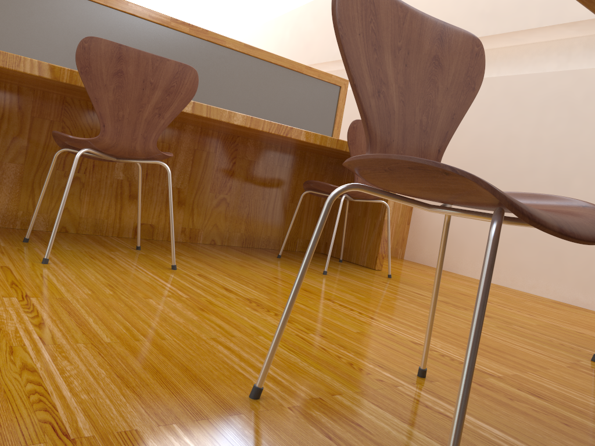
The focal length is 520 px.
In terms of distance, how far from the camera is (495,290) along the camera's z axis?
2.66 meters

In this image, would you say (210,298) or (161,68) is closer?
(210,298)

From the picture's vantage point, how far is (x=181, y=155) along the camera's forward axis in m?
2.43

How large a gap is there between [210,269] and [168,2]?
7.15 meters

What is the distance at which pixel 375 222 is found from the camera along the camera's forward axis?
8.85 feet

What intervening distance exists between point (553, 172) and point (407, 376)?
2124 mm

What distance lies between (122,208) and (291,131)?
0.83 meters

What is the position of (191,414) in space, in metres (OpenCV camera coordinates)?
(-0.15, 0.27, 0.73)

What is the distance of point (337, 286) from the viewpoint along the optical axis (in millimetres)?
1993

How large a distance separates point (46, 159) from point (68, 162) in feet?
0.27

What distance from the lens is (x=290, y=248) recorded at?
9.46ft

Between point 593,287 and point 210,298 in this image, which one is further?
point 593,287

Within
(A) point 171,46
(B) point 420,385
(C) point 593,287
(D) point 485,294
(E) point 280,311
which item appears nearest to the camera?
(D) point 485,294

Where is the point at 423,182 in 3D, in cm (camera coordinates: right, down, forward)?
(16, -5, 65)

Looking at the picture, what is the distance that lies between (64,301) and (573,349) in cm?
144

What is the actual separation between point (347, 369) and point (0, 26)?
187 cm

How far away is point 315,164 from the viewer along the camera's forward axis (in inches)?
114

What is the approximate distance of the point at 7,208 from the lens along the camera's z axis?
204cm

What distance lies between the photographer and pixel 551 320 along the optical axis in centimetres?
202

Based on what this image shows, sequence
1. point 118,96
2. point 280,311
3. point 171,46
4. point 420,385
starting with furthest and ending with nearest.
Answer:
1. point 171,46
2. point 118,96
3. point 280,311
4. point 420,385

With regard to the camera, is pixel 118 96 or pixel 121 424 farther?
pixel 118 96

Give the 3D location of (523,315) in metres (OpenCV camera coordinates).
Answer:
(0.90, 0.37, 2.05)

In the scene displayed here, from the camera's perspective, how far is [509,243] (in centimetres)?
291
